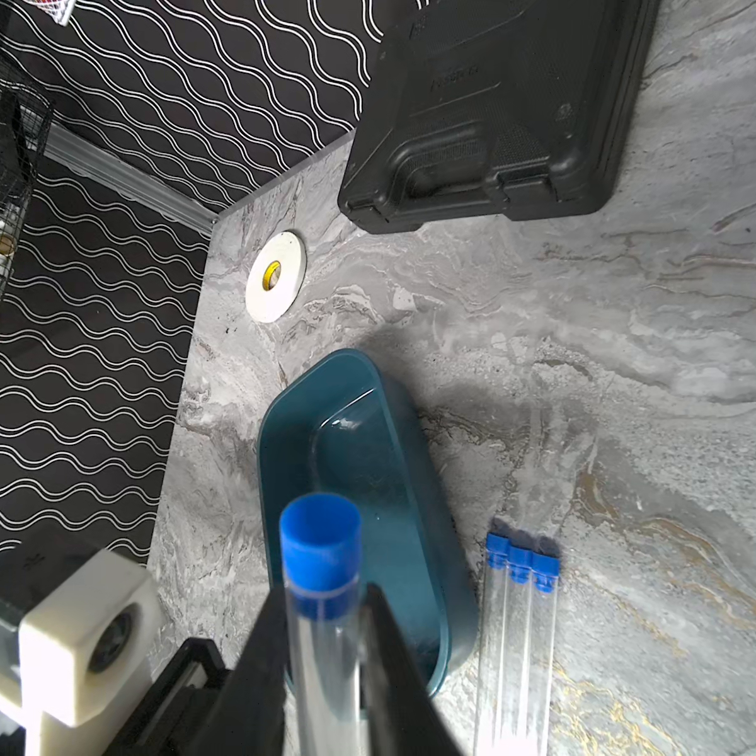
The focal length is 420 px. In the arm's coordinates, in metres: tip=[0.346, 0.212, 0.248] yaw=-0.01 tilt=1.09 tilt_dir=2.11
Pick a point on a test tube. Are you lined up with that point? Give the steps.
Test tube: pixel (319, 521)
Where the gripper would land if lowered straight down: (612, 582)
Gap right in the image ~ 0.018 m, ignoring height (the point only appears left of the landing spot because of the viewpoint)
Gap up in the image ~ 0.016 m
Image right, in the arm's axes = (cos(yaw), sin(yaw)) = (cos(-0.01), sin(-0.01)) = (1.000, -0.010)
Image up, in the arm's axes = (-sin(yaw), cos(yaw)) = (0.010, 1.000)
Move = gap right * image right + gap up * image up = 0.018 * (1.000, -0.010) + 0.016 * (0.010, 1.000) = (0.018, 0.016) m
New position = tip + move = (0.346, 0.212) + (0.018, 0.016) = (0.364, 0.228) m
Length of the move = sqrt(0.018**2 + 0.016**2) = 0.024 m
Lined up (within 0.02 m)? 0.024 >= 0.02, so no
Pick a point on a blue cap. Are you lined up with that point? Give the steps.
Blue cap: pixel (545, 565)
Where the gripper would land if lowered straight down: (612, 582)
Gap right in the image ~ -0.031 m
Gap up in the image ~ 0.009 m
Image right, in the arm's axes = (cos(yaw), sin(yaw)) = (cos(-0.01), sin(-0.01)) = (1.000, -0.010)
Image up, in the arm's axes = (-sin(yaw), cos(yaw)) = (0.010, 1.000)
Move = gap right * image right + gap up * image up = -0.031 * (1.000, -0.010) + 0.009 * (0.010, 1.000) = (-0.031, 0.009) m
New position = tip + move = (0.346, 0.212) + (-0.031, 0.009) = (0.315, 0.221) m
Length of the move = sqrt((-0.031)**2 + 0.009**2) = 0.032 m
Lined up (within 0.02 m)? 0.032 >= 0.02, so no
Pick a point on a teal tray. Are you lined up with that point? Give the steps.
Teal tray: pixel (340, 436)
Where the gripper would land if lowered straight down: (612, 582)
Gap right in the image ~ -0.215 m
Gap up in the image ~ 0.119 m
Image right, in the arm's axes = (cos(yaw), sin(yaw)) = (cos(-0.01), sin(-0.01)) = (1.000, -0.010)
Image up, in the arm's axes = (-sin(yaw), cos(yaw)) = (0.010, 1.000)
Move = gap right * image right + gap up * image up = -0.215 * (1.000, -0.010) + 0.119 * (0.010, 1.000) = (-0.214, 0.121) m
New position = tip + move = (0.346, 0.212) + (-0.214, 0.121) = (0.132, 0.333) m
Length of the move = sqrt((-0.214)**2 + 0.121**2) = 0.246 m
Lined up (within 0.02 m)? 0.246 >= 0.02, so no
